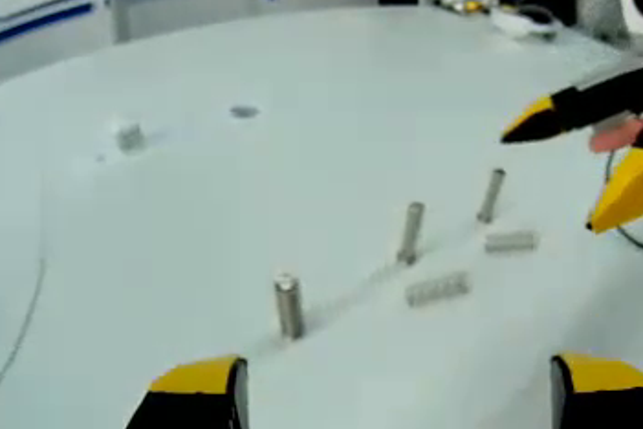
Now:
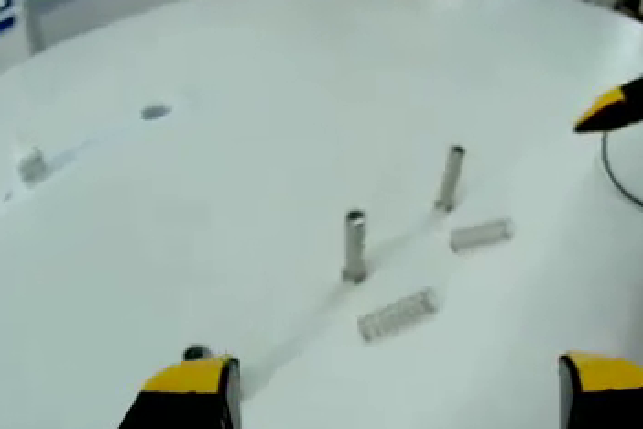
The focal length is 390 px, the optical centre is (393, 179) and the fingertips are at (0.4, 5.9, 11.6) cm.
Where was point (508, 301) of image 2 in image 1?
[527, 294]
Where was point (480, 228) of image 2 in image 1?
[511, 236]
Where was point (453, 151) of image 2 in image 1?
[495, 172]
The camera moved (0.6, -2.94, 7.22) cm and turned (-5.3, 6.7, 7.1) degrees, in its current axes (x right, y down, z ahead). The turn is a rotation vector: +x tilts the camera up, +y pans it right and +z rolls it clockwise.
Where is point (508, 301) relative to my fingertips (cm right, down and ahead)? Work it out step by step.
Same point in image 1: (527, 294)
Lens distortion: large, but it mostly cancels out here
Without the rotation = (527, 294) rotated by (5.3, -6.7, -7.1) degrees = (486, 239)
Shift in y = 239 - 301 = -62 px
Pixels from centre = 239 - 179 = 60 px
Depth = (focal length × move down - pixels from centre × move ahead) / shift = (390 × (-2.94) - 60 × 7.22) / (-62) = (-1146.6 - 433.2) / (-62) = -1579.8 / (-62) = 25.5 cm
Right of the camera ≈ 8.0 cm
Down from the camera ≈ 8.5 cm
From the fingertips = (right, down, depth) - fingertips = (8.0, 8.5, 25.5) - (0.4, 5.9, 11.6) = (7.6, 2.6, 13.9) cm
Between the fingers? no
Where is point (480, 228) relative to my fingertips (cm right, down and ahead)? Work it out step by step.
Same point in image 1: (511, 236)
Lens distortion: small
Without the rotation = (511, 236) rotated by (5.3, -6.7, -7.1) degrees = (466, 187)
Shift in y = 187 - 228 = -41 px
Pixels from centre = 187 - 179 = 8 px
Depth = (focal length × move down - pixels from centre × move ahead) / shift = (390 × (-2.94) - 8 × 7.22) / (-41) = (-1146.6 - 57.76) / (-41) = -1204.36 / (-41) = 29.4 cm
Right of the camera ≈ 6.8 cm
Down from the camera ≈ 3.8 cm
From the fingertips = (right, down, depth) - fingertips = (6.8, 3.8, 29.4) - (0.4, 5.9, 11.6) = (6.4, -2.1, 17.8) cm
Between the fingers? no
